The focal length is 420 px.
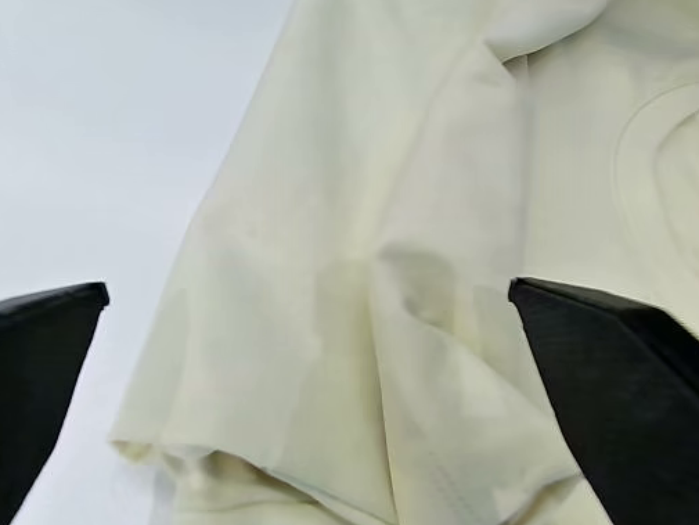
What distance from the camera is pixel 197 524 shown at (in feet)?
0.39

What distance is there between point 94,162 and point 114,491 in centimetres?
13.2

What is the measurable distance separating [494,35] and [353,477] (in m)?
0.21

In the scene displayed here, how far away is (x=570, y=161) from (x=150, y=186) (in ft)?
0.62

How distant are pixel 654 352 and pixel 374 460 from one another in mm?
86

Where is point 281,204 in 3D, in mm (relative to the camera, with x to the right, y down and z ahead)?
(-28, -23, 170)

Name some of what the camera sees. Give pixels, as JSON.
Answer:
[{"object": "T-shirt", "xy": [425, 212]}]

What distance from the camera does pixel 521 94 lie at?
214 mm

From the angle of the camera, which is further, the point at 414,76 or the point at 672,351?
the point at 414,76

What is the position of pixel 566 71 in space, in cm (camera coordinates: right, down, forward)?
(11.5, -10.1, 23.1)

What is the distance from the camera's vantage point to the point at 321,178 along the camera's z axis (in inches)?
7.10

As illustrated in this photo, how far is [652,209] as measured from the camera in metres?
0.20

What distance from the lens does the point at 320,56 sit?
21.7 centimetres

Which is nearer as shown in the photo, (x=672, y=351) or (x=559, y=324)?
(x=672, y=351)

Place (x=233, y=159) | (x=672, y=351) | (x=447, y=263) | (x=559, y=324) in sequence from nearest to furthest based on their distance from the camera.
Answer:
(x=672, y=351)
(x=559, y=324)
(x=447, y=263)
(x=233, y=159)

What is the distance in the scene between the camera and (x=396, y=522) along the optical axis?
116 millimetres

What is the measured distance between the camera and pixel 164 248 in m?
0.16

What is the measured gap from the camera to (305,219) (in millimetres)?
168
